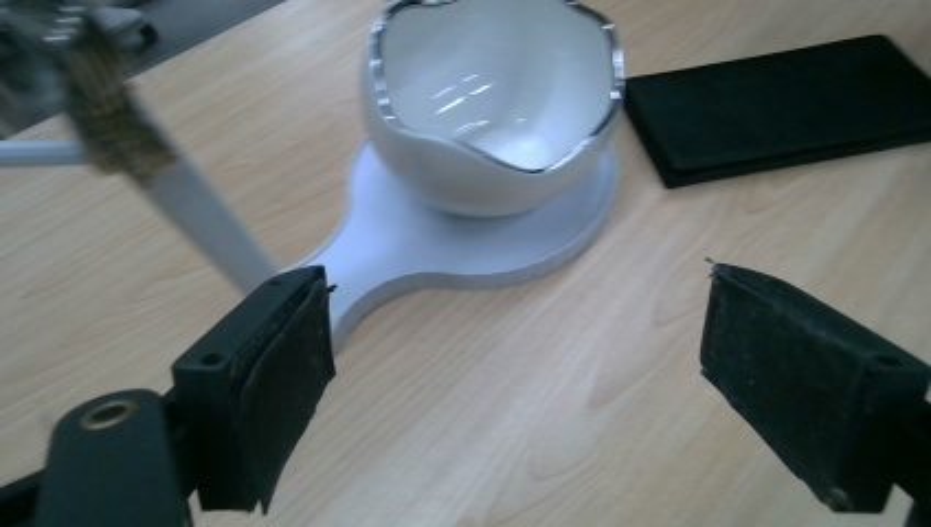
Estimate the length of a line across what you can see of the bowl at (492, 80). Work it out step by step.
Physical span ≈ 12.3 cm
Edges: (365, 108), (618, 108)
Apparent span = 618 − 365 = 253 px
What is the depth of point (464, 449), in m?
0.22
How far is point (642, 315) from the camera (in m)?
0.25
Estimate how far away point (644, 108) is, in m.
0.31
